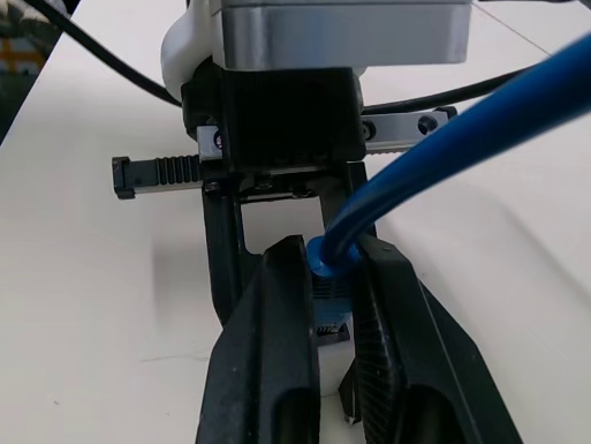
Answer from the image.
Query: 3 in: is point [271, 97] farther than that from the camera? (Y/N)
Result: Y.
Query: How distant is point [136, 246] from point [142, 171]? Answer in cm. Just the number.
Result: 5.0
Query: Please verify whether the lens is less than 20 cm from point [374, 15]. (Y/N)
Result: Y.
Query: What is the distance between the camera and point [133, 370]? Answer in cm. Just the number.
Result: 14.2
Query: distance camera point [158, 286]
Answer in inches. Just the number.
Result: 6.5
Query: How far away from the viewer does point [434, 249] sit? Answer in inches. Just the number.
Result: 7.6
